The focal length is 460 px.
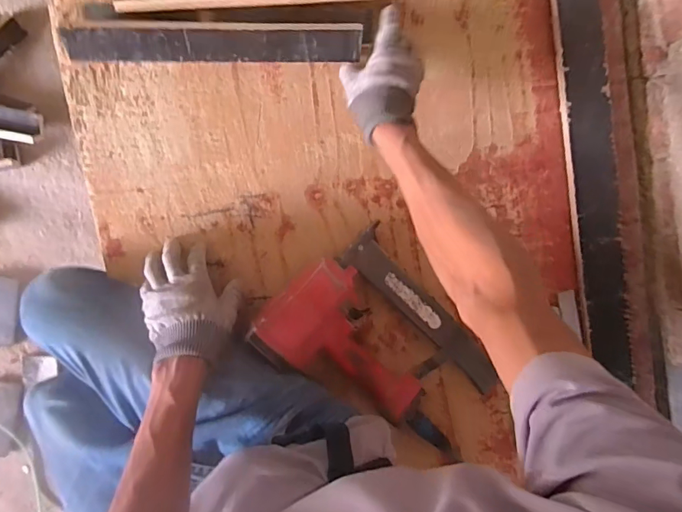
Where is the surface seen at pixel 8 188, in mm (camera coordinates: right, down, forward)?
(-879, -177, 1206)

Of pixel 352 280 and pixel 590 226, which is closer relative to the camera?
pixel 352 280

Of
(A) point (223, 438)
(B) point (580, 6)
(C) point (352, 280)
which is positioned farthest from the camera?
(B) point (580, 6)

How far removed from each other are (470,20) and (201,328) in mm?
564

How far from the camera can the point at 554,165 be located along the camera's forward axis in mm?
705

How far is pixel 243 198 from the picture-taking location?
644 millimetres

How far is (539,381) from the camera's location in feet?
0.973

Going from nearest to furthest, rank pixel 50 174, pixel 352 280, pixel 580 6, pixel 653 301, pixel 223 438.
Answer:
pixel 223 438, pixel 352 280, pixel 580 6, pixel 653 301, pixel 50 174

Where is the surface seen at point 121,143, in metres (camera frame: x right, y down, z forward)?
(-0.299, -0.153, 0.621)

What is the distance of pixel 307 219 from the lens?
658 millimetres

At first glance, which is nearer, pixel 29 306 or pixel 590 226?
pixel 29 306

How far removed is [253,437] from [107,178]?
15.55 inches

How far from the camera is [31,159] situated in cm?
119.8

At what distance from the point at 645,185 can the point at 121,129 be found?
0.817m

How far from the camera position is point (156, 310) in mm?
556

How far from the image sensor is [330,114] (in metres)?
0.648

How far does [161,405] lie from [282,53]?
0.465 metres

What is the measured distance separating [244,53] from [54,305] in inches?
16.27

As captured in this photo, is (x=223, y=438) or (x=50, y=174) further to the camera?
(x=50, y=174)

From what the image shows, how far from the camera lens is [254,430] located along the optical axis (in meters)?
0.552

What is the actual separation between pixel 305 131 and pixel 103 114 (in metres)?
0.272

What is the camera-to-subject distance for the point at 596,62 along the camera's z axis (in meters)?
0.686

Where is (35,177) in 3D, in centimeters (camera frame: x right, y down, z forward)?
(-81.1, -21.0, 121.3)
